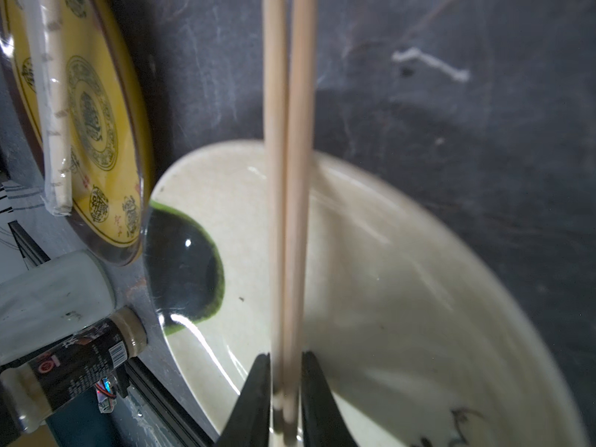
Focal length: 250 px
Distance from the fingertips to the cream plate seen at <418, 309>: 5.6 centimeters.
